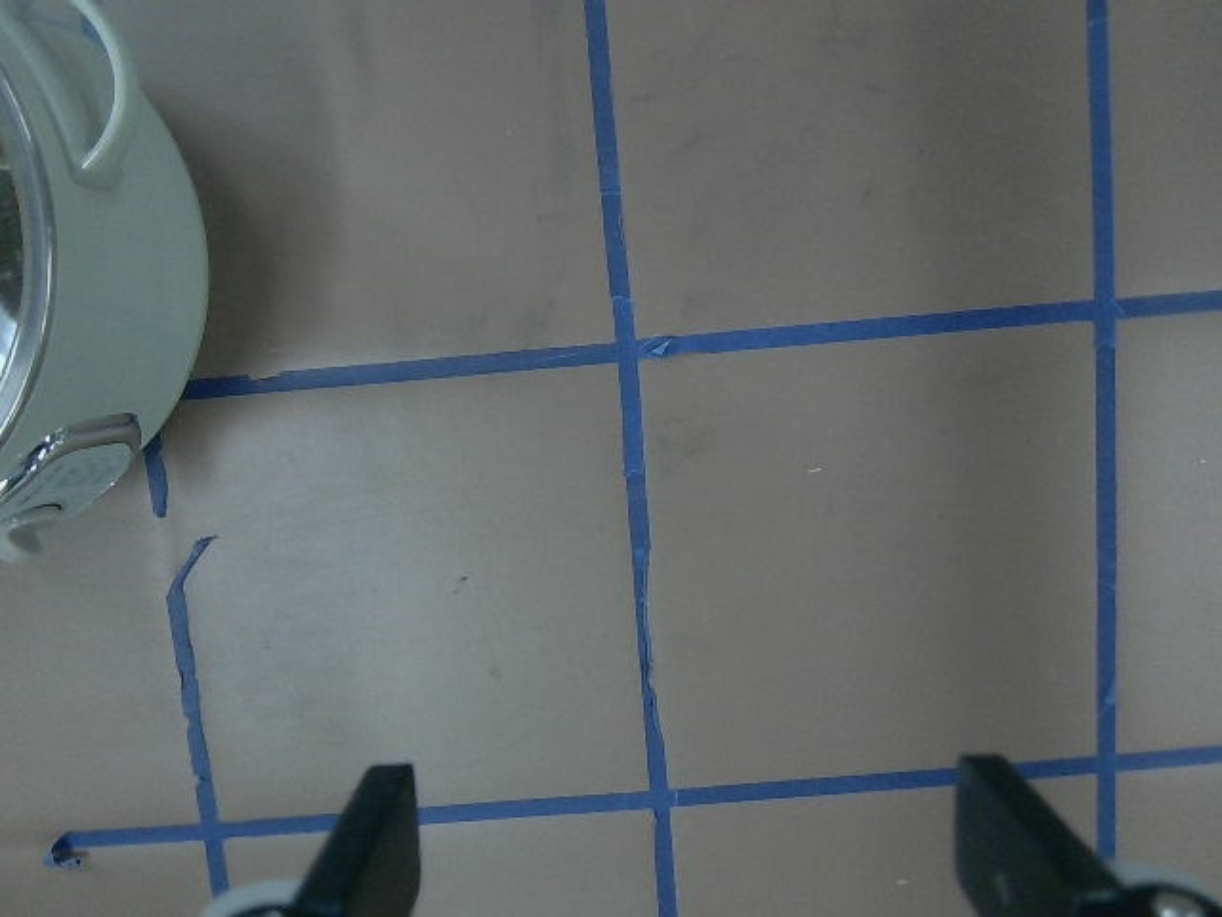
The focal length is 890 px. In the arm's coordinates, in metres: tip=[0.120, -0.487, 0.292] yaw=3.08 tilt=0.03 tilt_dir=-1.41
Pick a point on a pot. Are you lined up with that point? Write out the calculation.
Pot: pixel (104, 258)
Going straight down, the gripper lands at: (648, 532)
Offset right in the image ≈ -0.207 m
Offset up in the image ≈ 0.126 m
Image right, in the arm's axes = (cos(yaw), sin(yaw)) = (cos(3.08), sin(3.08)) = (-0.998, 0.062)
Image up, in the arm's axes = (-sin(yaw), cos(yaw)) = (-0.062, -0.998)
Move = offset right × image right + offset up × image up = -0.207 × (-0.998, 0.062) + 0.126 × (-0.062, -0.998) = (0.199, -0.139) m
Goal = tip + move = (0.120, -0.487) + (0.199, -0.139) = (0.319, -0.626) m
Length of the move = √(0.199² + (-0.139)²) = 0.243 m
Lined up (within 0.02 m)? 0.243 ≥ 0.02, so no
